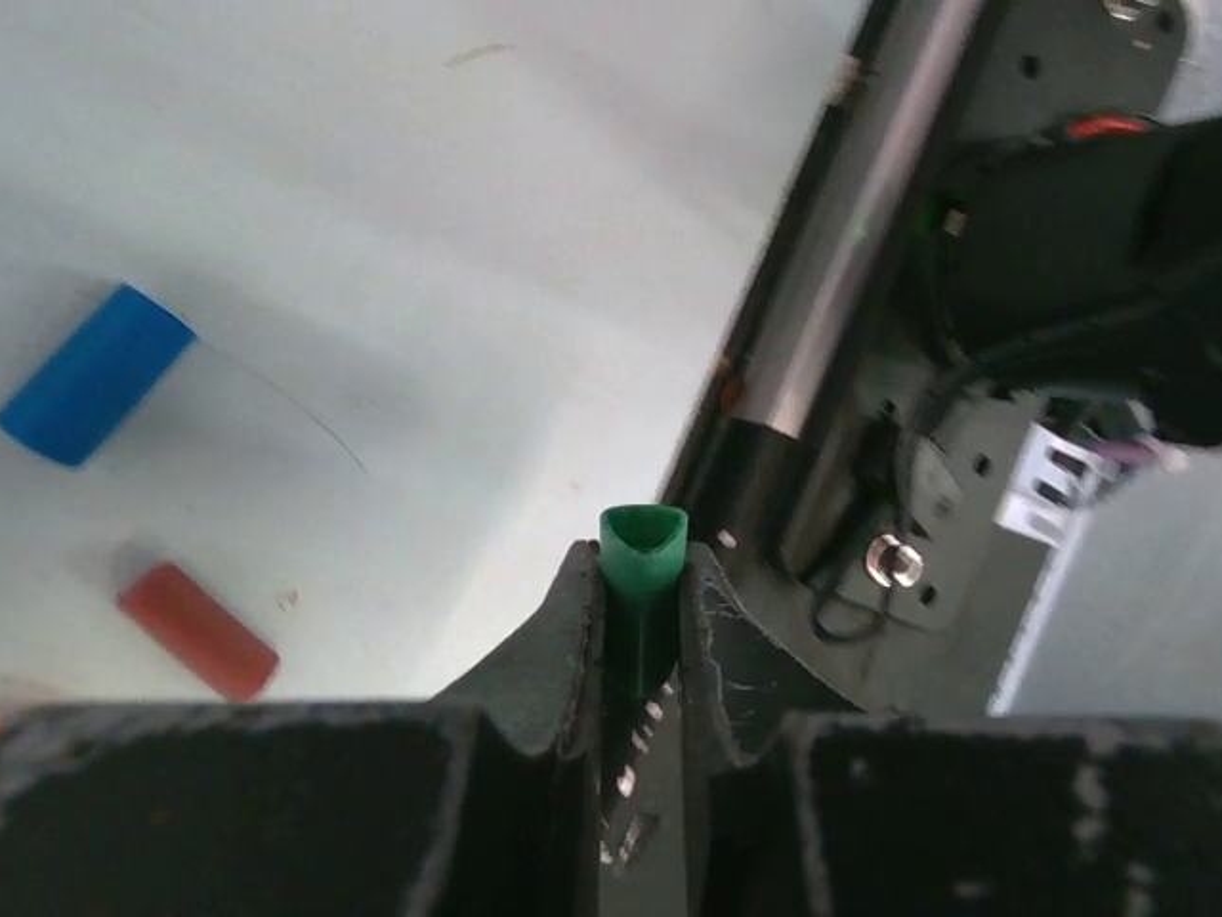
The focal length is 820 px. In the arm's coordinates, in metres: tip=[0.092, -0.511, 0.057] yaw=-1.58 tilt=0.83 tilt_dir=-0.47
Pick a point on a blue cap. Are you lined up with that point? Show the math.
Blue cap: pixel (67, 409)
Going straight down, the gripper lands at: (559, 507)
Error right in the picture ~ -0.091 m
Error up in the picture ~ 0.028 m
Picture right, in the arm's axes = (cos(yaw), sin(yaw)) = (cos(-1.58), sin(-1.58)) = (-0.009, -1.000)
Picture up, in the arm's axes = (-sin(yaw), cos(yaw)) = (1.000, -0.009)
Move = error right * picture right + error up * picture up = -0.091 * (-0.009, -1.000) + 0.028 * (1.000, -0.009) = (0.029, 0.091) m
New position = tip + move = (0.092, -0.511) + (0.029, 0.091) = (0.121, -0.420) m
Distance to move = sqrt(0.029**2 + 0.091**2) = 0.096 m
Lined up (within 0.02 m)? 0.096 >= 0.02, so no
